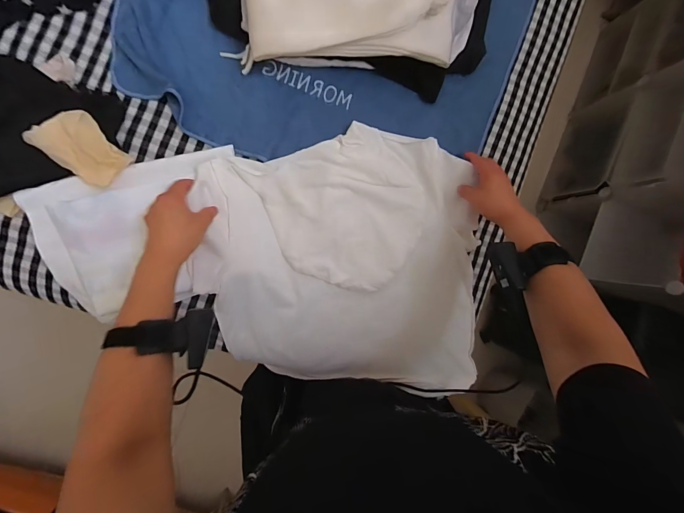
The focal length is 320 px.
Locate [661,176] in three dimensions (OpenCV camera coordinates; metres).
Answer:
(0.921, -0.229, 0.902)

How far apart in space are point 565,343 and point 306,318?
36.1cm

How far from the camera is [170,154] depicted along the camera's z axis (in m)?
0.519

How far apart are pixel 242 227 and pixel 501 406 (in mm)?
1223

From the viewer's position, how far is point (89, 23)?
0.511 m

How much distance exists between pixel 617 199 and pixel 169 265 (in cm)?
132.1

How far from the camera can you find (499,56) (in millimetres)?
590

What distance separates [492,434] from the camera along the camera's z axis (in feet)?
1.029

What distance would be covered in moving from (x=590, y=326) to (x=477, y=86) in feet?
1.489

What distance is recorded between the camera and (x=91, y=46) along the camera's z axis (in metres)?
0.515

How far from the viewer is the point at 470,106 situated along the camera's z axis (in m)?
0.580

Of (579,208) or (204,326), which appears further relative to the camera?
(579,208)

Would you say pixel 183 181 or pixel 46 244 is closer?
pixel 183 181

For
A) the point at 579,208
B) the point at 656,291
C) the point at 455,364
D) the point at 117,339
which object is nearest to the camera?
the point at 117,339

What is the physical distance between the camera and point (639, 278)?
947 millimetres

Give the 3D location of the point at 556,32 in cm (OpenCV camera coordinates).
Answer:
(42.9, -44.8, 63.0)

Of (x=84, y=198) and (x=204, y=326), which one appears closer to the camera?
(x=204, y=326)

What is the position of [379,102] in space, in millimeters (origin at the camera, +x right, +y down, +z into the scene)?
(66, -271, 559)

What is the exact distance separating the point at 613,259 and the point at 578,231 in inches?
9.27

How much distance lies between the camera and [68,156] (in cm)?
46.6

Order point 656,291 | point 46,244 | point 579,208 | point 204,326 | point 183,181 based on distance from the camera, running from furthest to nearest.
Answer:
point 579,208 > point 656,291 > point 46,244 > point 183,181 > point 204,326

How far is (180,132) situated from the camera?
525 millimetres

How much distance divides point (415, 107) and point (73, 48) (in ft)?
1.843
